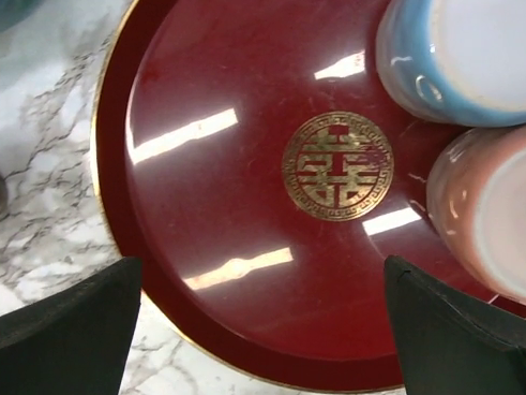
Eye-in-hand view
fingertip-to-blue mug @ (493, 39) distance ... 12.6 centimetres
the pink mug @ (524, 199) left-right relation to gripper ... right
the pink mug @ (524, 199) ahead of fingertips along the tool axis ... 3.5 centimetres
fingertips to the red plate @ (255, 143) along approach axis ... 12.7 centimetres
